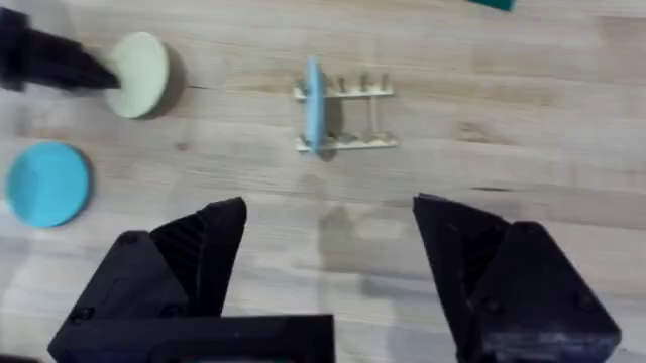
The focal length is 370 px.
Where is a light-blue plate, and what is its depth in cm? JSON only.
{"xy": [47, 177], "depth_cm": 49.6}
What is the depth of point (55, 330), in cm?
47.8
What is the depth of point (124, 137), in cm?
50.1
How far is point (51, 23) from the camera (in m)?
0.528
